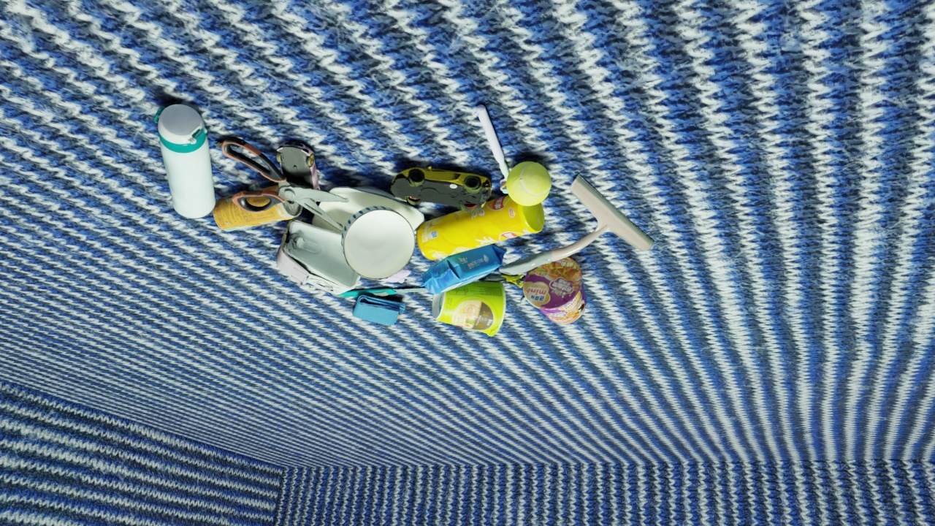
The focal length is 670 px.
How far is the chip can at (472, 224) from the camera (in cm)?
109.6
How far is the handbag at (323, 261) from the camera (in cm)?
118.6
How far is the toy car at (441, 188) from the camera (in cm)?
102.6
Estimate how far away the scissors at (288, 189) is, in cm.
101.8
